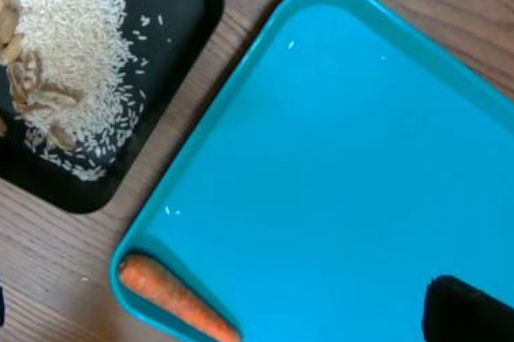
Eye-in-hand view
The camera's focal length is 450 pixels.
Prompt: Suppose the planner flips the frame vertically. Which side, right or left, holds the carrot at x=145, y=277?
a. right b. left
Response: b.

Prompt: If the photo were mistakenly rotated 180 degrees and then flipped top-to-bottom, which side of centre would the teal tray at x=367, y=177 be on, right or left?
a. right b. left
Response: b.

